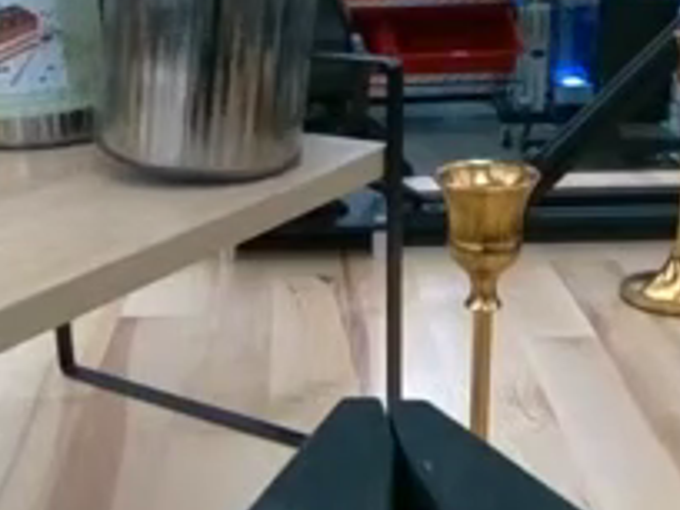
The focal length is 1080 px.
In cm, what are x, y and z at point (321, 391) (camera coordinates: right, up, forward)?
(-1.0, -7.0, 54.9)

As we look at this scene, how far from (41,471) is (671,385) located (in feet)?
1.03

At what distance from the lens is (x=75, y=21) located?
0.42 m

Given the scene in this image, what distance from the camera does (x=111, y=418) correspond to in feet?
1.71

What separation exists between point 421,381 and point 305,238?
0.23m

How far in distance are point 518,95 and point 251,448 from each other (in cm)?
296.7

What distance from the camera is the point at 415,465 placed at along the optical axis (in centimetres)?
8.8

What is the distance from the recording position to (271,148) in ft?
1.28

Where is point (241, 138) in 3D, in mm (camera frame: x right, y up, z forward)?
(-35, 41, 386)

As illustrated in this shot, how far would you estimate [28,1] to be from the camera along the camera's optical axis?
1.366 feet

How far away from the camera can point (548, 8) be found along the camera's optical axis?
11.249 feet

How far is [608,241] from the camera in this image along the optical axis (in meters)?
0.77

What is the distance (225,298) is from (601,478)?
283 millimetres

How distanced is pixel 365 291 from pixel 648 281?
7.04 inches

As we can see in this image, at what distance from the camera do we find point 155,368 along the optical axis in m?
0.58

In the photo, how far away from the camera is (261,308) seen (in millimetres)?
660

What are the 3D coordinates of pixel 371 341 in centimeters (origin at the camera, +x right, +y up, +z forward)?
(1.7, -4.9, 60.9)
